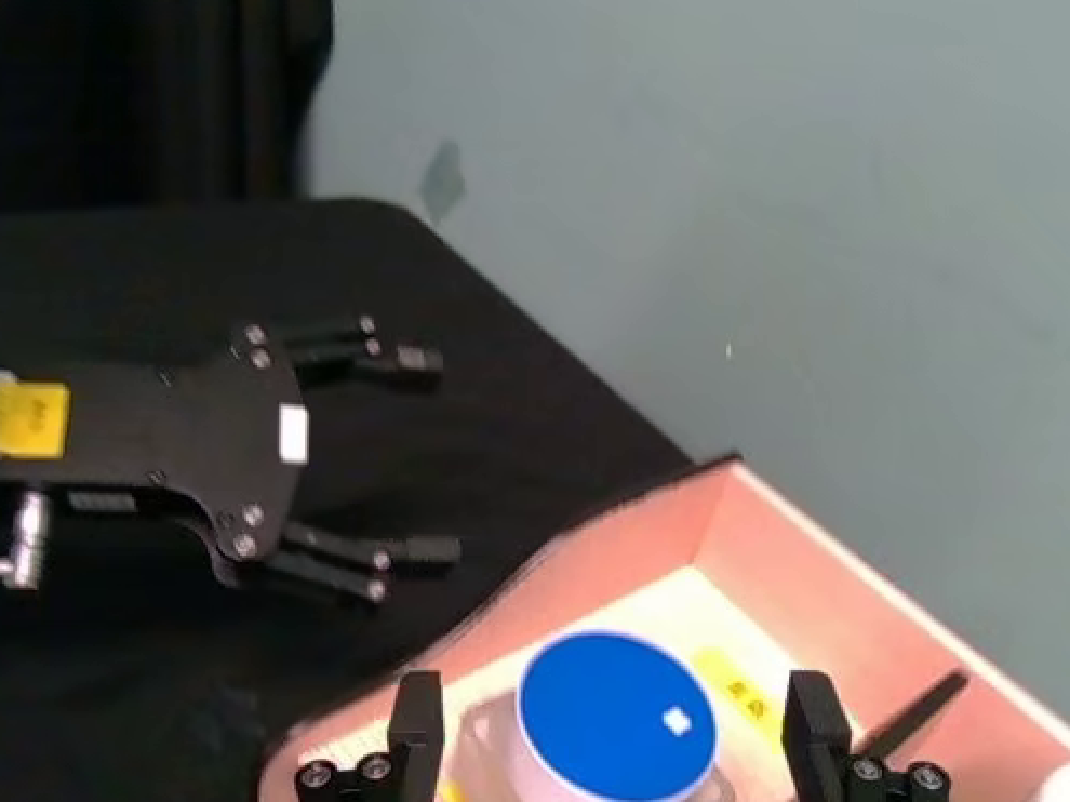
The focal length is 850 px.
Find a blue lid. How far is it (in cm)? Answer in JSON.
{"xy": [614, 714], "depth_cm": 21.7}
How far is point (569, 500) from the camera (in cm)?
51.0
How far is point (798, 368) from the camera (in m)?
0.49
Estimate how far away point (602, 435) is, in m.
0.57
